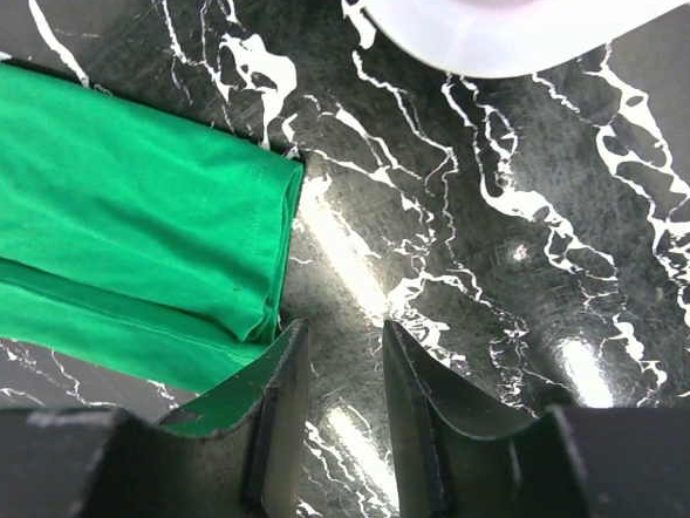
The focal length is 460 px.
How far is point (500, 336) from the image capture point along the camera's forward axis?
270 millimetres

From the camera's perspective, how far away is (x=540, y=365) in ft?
0.901

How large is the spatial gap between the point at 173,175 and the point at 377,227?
116 mm

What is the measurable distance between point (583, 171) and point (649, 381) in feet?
0.463

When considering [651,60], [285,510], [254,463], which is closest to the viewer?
[254,463]

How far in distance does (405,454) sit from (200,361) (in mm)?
258

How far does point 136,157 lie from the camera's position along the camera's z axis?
25.3cm

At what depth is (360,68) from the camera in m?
0.213

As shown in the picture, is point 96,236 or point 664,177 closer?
point 664,177

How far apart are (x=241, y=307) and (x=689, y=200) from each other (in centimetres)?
24.4

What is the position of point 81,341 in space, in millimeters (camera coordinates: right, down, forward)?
(-193, 61, 333)

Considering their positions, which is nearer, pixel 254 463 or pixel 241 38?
pixel 254 463

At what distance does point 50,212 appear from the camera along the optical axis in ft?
0.910

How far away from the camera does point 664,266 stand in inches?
9.05

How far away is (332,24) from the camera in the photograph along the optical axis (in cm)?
20.7

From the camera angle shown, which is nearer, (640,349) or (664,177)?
(664,177)

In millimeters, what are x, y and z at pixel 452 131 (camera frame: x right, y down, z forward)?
(51, -60, 219)

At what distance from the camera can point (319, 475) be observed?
0.369 meters

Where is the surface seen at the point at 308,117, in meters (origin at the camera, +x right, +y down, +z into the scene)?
(-0.018, -0.070, 0.229)

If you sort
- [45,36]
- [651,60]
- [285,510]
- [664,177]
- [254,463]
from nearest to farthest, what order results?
1. [254,463]
2. [285,510]
3. [651,60]
4. [664,177]
5. [45,36]

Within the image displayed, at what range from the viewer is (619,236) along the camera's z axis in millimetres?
227

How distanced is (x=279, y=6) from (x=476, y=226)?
14.1 centimetres

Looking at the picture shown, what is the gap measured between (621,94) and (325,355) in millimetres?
218
